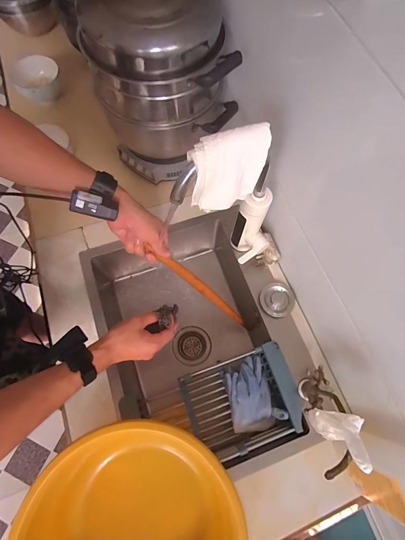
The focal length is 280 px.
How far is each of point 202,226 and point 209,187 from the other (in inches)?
14.40

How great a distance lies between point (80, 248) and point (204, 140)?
1.626 ft

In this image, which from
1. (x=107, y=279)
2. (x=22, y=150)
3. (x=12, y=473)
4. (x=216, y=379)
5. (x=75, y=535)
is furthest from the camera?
(x=12, y=473)

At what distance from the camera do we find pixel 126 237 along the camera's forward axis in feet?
1.733

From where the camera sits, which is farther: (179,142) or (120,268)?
(120,268)

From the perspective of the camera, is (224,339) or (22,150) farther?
(224,339)

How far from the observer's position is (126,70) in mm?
507

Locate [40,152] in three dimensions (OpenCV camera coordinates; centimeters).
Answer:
(-23.2, -16.8, 41.3)

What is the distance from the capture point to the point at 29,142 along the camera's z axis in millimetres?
405

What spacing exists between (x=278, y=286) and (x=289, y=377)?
0.211 meters

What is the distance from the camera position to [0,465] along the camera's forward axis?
1136 millimetres

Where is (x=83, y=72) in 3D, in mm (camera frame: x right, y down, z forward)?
(-430, -715, 1043)

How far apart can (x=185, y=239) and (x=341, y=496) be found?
0.664 meters

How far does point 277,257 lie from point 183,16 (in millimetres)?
498

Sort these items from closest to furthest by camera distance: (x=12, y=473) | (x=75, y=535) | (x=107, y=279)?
(x=75, y=535)
(x=107, y=279)
(x=12, y=473)

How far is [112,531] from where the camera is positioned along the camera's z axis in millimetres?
541

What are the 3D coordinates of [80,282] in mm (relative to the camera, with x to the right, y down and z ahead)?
(-298, 30, 697)

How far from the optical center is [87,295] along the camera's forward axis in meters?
0.687

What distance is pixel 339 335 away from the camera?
1.969 feet

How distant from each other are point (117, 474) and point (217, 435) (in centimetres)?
22.8

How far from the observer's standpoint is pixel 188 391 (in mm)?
673

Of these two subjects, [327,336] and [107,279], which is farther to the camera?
[107,279]

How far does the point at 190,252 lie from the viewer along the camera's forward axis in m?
0.875
